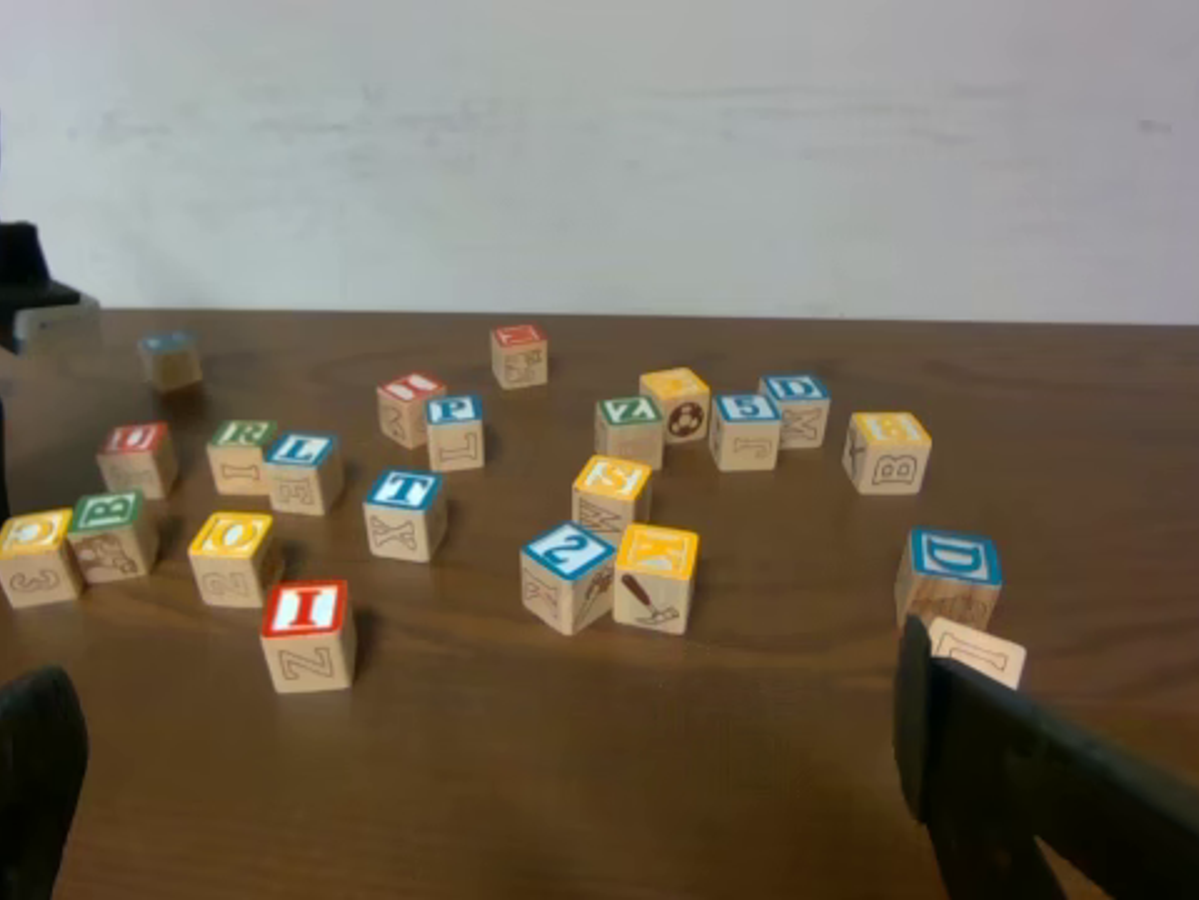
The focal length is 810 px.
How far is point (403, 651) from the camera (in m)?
0.33
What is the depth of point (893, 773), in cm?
27.2
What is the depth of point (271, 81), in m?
0.56
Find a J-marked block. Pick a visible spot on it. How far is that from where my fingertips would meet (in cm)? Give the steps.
Where the fingertips would meet: at (482, 745), depth ≈ 9.5 cm
J-marked block: at (568, 561), depth ≈ 32.4 cm
Ahead = object depth − fingertip depth = 32.4 − 9.5 = 22.9 cm
Right of the fingertips ≈ 3.4 cm
Down from the fingertips ≈ 1.1 cm
Straight-line distance = √(ahead² + right² + down²) = √(22.9² + 3.4² + 1.1²) = 23.2 cm
